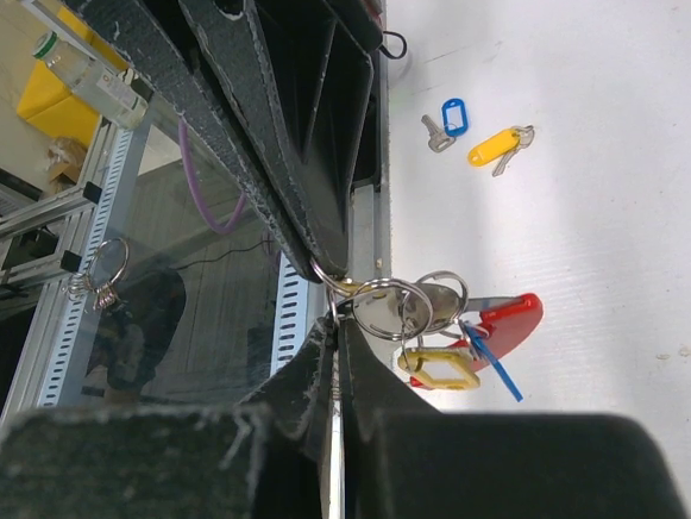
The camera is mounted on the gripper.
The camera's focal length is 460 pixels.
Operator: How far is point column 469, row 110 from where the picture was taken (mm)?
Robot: 458 millimeters
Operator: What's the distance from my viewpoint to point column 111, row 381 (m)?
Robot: 0.585 meters
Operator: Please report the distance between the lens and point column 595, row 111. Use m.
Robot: 0.394 meters
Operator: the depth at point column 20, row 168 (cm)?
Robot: 230.6 centimeters
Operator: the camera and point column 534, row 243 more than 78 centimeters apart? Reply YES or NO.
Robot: NO
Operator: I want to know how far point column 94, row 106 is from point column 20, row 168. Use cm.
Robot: 200.6 centimeters
